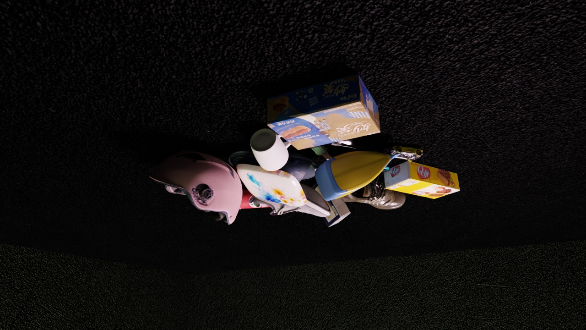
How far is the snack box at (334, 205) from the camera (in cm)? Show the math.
Edges: (316, 185), (335, 224)
Real size parallel to the image plane: about 14.4 cm
Apparent size = sqrt((335 - 316)^2 + (224 - 185)^2) = 43 px
Focal length: about 420 px
Depth = focal length * real size / apparent size = 420 * 14.4 / 43 = 140.7 cm
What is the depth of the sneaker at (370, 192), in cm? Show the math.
Edges: (348, 194), (402, 205)
Real size parallel to the image plane: about 17.7 cm
Apparent size = sqrt((402 - 348)^2 + (205 - 194)^2) = 55 px
Depth = focal length * real size / apparent size = 420 * 17.7 / 55 = 135.2 cm
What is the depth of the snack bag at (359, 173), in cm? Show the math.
Edges: (318, 187), (390, 155)
Real size parallel to the image plane: about 21.4 cm
Apparent size = sqrt((390 - 318)^2 + (187 - 155)^2) = 79 px
Depth = focal length * real size / apparent size = 420 * 21.4 / 79 = 113.8 cm
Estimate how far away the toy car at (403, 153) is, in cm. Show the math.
Edges: (388, 151), (422, 154)
Real size parallel to the image plane: about 9.5 cm
Apparent size = sqrt((422 - 388)^2 + (154 - 151)^2) = 34 px
Depth = focal length * real size / apparent size = 420 * 9.5 / 34 = 117.4 cm
